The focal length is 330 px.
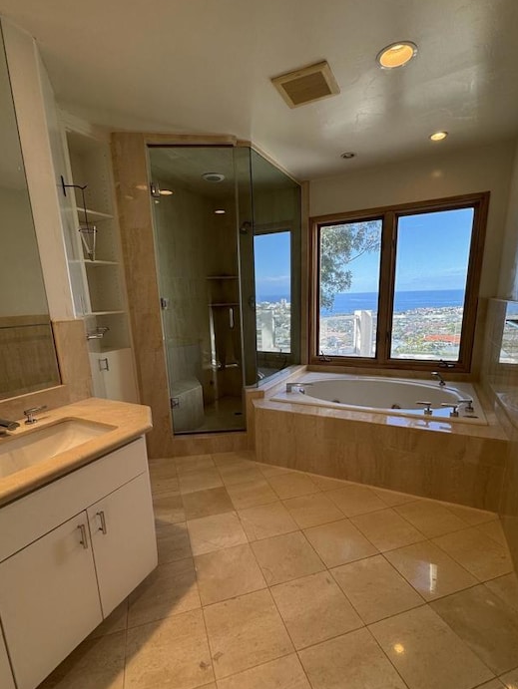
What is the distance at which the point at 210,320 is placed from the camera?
334 cm

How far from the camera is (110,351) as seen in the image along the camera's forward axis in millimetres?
2443

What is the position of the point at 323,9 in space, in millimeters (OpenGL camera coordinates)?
(262, 1348, -1476)

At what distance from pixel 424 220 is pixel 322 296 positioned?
1112 millimetres

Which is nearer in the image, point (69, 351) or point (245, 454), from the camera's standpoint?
point (69, 351)

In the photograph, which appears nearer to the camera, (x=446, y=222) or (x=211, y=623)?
(x=211, y=623)

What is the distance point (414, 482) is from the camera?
2088mm

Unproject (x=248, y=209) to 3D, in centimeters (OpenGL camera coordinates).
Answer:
(-10, 111, -288)

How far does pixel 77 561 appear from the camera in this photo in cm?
108

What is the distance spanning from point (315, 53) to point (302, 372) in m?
2.49

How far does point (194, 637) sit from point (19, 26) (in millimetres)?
2669

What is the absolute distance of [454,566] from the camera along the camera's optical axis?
152 centimetres

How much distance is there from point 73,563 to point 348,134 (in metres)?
2.99

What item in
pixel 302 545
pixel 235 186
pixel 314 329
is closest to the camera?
pixel 302 545

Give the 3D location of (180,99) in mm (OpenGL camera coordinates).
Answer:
(-466, 1422, -2069)

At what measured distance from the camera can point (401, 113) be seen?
7.49 ft

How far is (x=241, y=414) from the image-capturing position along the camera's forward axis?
295cm

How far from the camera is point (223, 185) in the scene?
9.69 feet

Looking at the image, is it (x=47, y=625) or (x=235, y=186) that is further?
(x=235, y=186)

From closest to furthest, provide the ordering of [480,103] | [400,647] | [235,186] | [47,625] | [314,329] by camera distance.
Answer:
1. [47,625]
2. [400,647]
3. [480,103]
4. [235,186]
5. [314,329]

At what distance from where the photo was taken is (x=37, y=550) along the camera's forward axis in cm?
96

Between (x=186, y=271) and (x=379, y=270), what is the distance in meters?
1.84

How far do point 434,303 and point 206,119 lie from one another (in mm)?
2386
